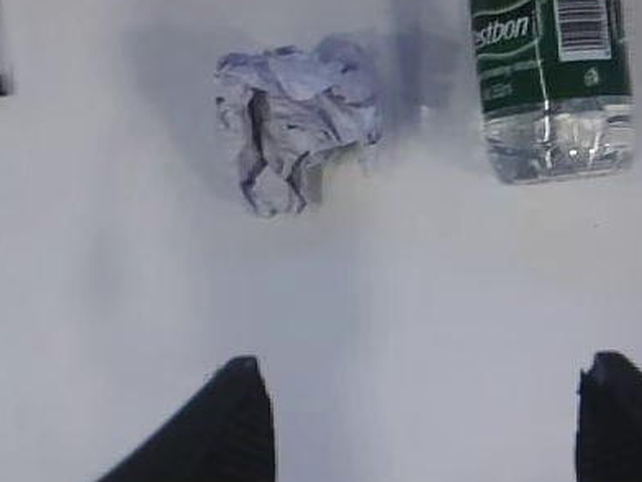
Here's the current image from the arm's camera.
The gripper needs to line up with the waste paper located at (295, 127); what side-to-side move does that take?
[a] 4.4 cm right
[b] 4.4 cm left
b
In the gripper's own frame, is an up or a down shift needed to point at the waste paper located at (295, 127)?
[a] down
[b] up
a
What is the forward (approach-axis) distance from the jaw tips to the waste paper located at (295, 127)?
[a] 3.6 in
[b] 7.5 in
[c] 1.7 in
b
